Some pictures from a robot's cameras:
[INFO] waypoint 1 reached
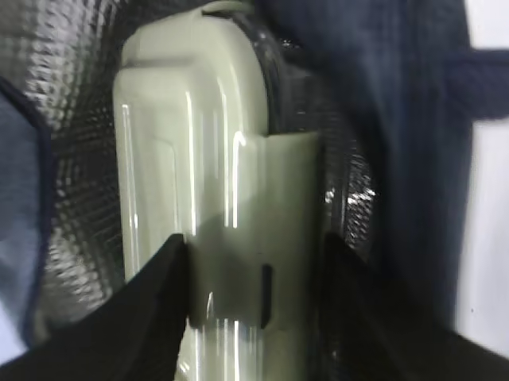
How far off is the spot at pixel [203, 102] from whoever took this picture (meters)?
Relative to the camera, the spot at pixel [203, 102] sits at a depth of 0.092m.
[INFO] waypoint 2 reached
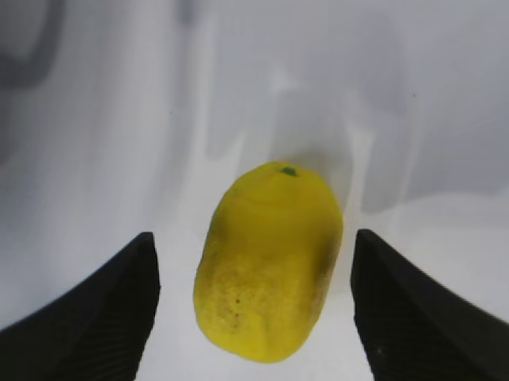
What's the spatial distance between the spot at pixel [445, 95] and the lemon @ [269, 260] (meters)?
The distance from the spot at pixel [445, 95] to the lemon @ [269, 260] is 0.079m.
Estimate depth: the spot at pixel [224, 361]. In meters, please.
Looking through the camera, the spot at pixel [224, 361] is about 0.177m away.
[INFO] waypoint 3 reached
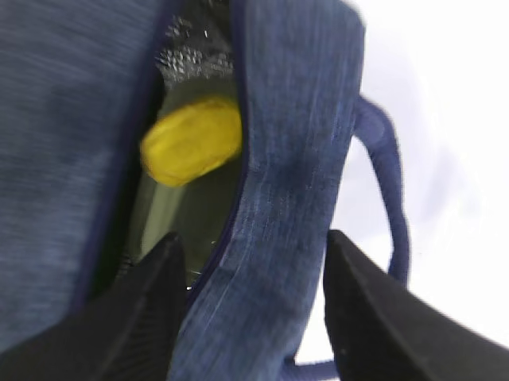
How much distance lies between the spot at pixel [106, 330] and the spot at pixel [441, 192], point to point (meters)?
The estimated distance from the spot at pixel [441, 192] to the spot at pixel [106, 330] is 0.339m.
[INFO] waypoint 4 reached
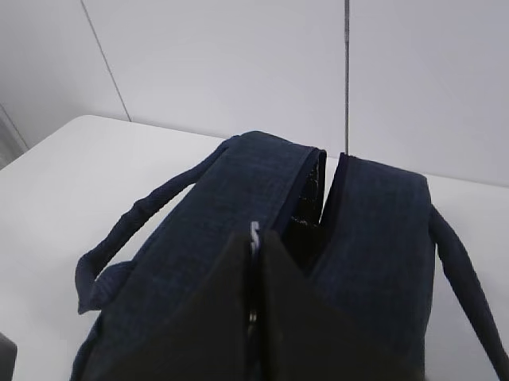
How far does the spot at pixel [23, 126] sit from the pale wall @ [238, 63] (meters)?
The Euclidean distance from the pale wall @ [238, 63] to the spot at pixel [23, 126] measures 0.630m.
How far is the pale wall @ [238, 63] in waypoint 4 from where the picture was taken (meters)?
Seen from the camera, the pale wall @ [238, 63] in waypoint 4 lies at a depth of 0.508m.
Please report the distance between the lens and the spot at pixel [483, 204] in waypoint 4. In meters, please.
The distance between the lens and the spot at pixel [483, 204] in waypoint 4 is 0.427m.
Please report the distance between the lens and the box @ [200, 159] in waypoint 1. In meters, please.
The box @ [200, 159] in waypoint 1 sits 0.094m from the camera.
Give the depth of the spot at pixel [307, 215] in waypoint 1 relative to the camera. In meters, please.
Along the camera's viewing axis, the spot at pixel [307, 215] in waypoint 1 is 0.093m out.
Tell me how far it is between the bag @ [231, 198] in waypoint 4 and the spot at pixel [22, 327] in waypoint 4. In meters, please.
The distance of the bag @ [231, 198] in waypoint 4 from the spot at pixel [22, 327] in waypoint 4 is about 0.335m.
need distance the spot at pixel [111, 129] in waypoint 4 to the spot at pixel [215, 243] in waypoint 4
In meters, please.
Measured in 3D, the distance from the spot at pixel [111, 129] in waypoint 4 to the spot at pixel [215, 243] in waypoint 4 is 0.563m.
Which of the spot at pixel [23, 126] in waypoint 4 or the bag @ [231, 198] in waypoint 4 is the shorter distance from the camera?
From the camera's viewpoint, the closer of the spot at pixel [23, 126] in waypoint 4 and the bag @ [231, 198] in waypoint 4 is the bag @ [231, 198] in waypoint 4.
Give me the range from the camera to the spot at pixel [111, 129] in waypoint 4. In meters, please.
The distance from the camera to the spot at pixel [111, 129] in waypoint 4 comes out to 0.689m.
